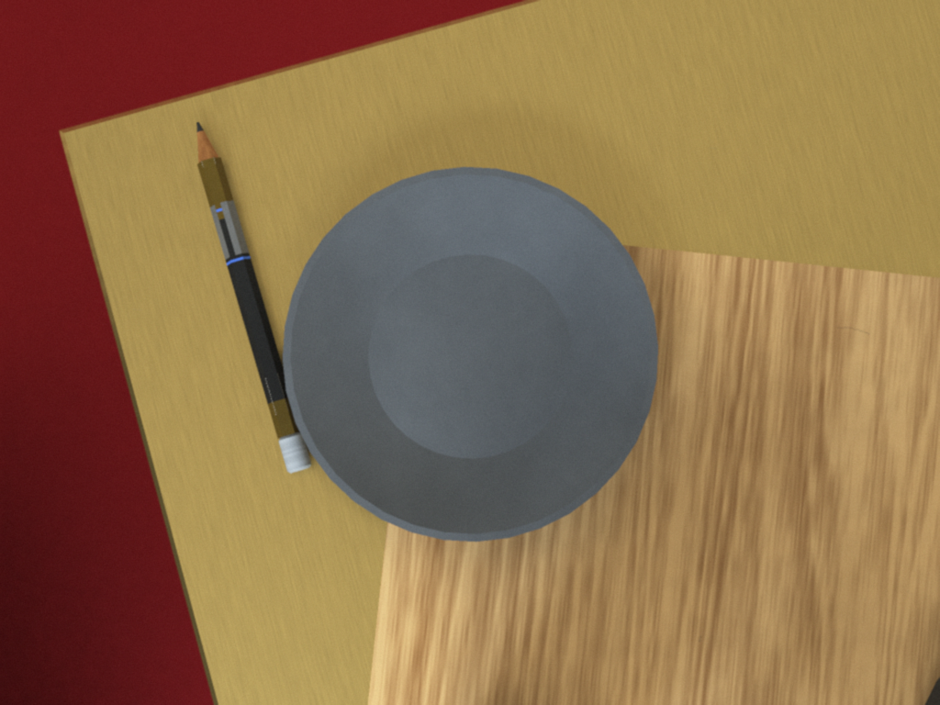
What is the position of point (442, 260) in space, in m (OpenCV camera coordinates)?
(-0.011, -0.037, 0.752)

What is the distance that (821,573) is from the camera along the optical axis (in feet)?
2.452

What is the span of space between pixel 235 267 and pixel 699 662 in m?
0.239

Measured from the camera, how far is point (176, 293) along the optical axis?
0.756 m

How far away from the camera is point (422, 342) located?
29.51 inches

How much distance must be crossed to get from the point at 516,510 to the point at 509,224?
112mm

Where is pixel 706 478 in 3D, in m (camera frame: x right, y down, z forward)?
(0.093, 0.050, 0.750)

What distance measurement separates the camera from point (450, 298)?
75.1cm

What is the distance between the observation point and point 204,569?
2.457 feet

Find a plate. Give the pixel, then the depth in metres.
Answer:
(470,354), 0.749 metres

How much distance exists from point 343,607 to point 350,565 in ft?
0.054

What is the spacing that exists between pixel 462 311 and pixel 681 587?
139 mm

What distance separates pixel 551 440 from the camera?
0.744 metres

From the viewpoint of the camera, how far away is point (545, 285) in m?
0.750

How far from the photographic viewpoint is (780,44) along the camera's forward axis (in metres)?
0.761
